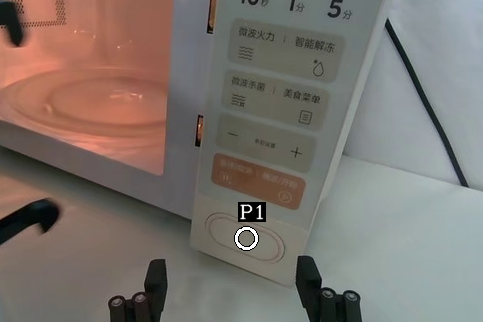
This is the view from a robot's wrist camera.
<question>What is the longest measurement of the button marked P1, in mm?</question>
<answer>56</answer>
